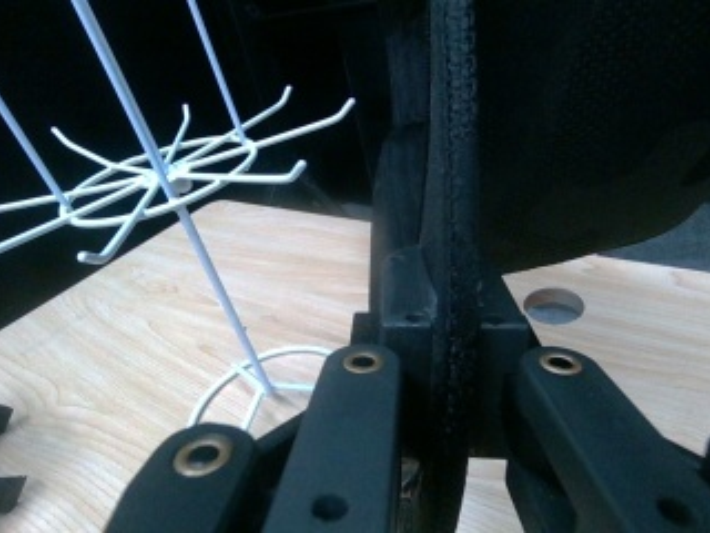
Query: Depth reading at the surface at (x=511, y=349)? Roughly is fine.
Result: 79 mm
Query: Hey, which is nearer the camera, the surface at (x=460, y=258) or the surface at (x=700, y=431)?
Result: the surface at (x=460, y=258)
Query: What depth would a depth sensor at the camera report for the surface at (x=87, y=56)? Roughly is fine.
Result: 1160 mm
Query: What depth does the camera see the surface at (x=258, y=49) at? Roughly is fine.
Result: 1438 mm
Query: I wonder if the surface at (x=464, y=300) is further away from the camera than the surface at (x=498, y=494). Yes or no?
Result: no
